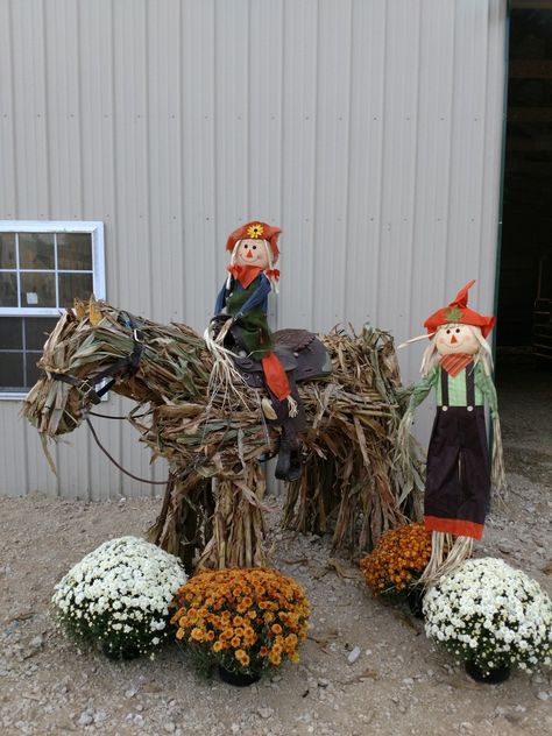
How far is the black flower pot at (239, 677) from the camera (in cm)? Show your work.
Endpoints: (218, 673), (259, 679)
Actual size ~ 17.8 cm
Size in the image = sqrt((259 - 218)**2 + (679 - 673)**2) = 41 px
Focal length ~ 610 px
Depth = focal length * actual size / size in the image = 610 * 17.8 / 41 = 264.8 cm
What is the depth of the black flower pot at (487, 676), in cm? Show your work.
Endpoints: (464, 668), (510, 674)
Actual size ~ 20.3 cm
Size in the image = sqrt((510 - 464)**2 + (674 - 668)**2) = 46 px
Depth = focal length * actual size / size in the image = 610 * 20.3 / 46 = 269.2 cm
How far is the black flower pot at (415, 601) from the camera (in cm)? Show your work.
Endpoints: (417, 586), (415, 617)
Actual size ~ 16.4 cm
Size in the image = sqrt((417 - 415)**2 + (617 - 586)**2) = 31 px
Depth = focal length * actual size / size in the image = 610 * 16.4 / 31 = 322.7 cm
